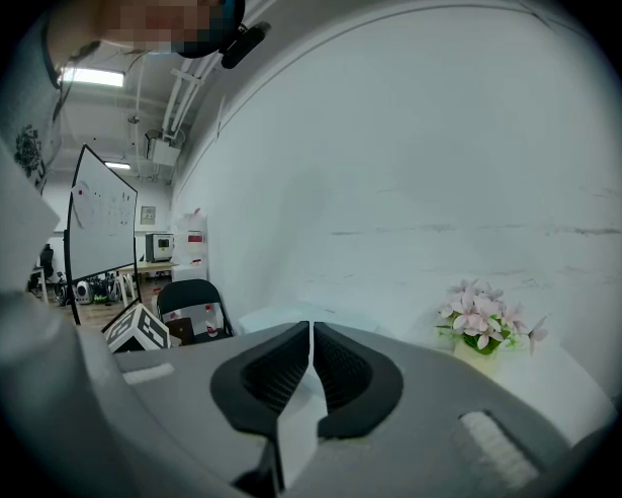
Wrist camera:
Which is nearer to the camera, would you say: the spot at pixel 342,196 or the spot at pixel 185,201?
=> spot at pixel 342,196
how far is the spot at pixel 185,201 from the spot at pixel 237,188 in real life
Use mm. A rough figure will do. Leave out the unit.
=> 1771
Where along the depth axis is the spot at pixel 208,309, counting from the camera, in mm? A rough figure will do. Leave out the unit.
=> 845
